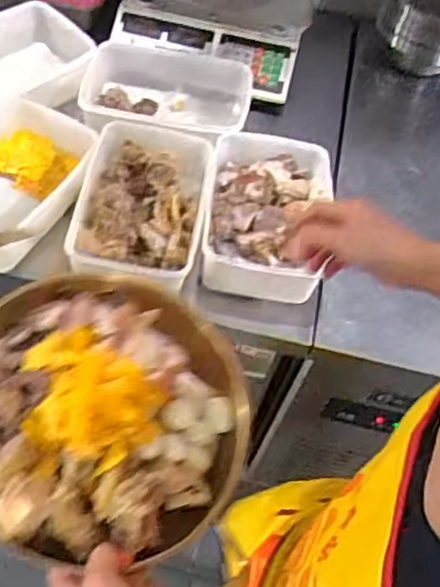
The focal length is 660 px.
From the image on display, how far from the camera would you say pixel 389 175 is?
1314mm

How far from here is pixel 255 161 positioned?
1.03 metres

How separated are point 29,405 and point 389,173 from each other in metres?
0.96

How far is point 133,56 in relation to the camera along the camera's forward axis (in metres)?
1.10

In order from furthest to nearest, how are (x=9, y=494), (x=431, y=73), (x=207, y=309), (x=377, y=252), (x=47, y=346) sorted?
(x=431, y=73) > (x=207, y=309) > (x=377, y=252) > (x=47, y=346) > (x=9, y=494)

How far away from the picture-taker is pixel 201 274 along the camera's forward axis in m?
0.93

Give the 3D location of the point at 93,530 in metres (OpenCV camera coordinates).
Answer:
(-0.100, 0.188, 0.510)

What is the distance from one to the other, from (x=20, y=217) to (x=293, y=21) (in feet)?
1.94

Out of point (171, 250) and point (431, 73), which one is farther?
point (431, 73)

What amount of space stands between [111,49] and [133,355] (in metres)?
0.68

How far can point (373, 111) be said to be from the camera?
4.158 feet

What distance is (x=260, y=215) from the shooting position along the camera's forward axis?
3.243 feet

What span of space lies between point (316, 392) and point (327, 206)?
1.563 ft

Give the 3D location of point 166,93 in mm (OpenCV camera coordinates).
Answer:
(-91, -334, 1136)

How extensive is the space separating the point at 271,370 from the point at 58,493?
1.874 ft

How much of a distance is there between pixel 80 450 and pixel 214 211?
1.744 feet

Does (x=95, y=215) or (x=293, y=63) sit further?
(x=293, y=63)

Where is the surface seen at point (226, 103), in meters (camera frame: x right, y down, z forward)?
(0.008, -0.314, 1.133)

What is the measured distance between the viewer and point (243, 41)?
1162mm

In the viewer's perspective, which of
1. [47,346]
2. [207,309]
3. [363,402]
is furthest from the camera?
[363,402]

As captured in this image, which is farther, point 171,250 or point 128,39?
point 128,39

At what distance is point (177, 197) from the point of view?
95.8 cm

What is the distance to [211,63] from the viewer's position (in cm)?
114.5
